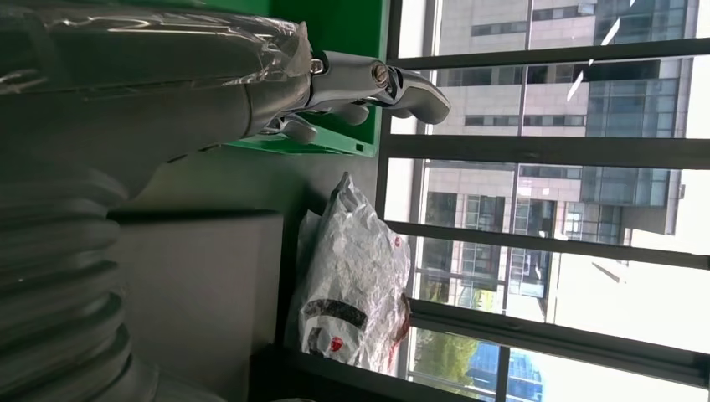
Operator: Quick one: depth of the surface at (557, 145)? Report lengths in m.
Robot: Depth: 1.404 m.
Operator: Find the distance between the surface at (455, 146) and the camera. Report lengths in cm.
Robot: 153.3 cm from the camera.
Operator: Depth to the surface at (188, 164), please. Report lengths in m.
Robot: It's roughly 0.289 m from the lens.
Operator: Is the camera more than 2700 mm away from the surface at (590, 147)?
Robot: No.
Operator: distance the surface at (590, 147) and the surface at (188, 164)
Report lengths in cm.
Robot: It comes to 150.0 cm.
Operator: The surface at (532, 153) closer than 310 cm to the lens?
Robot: Yes.
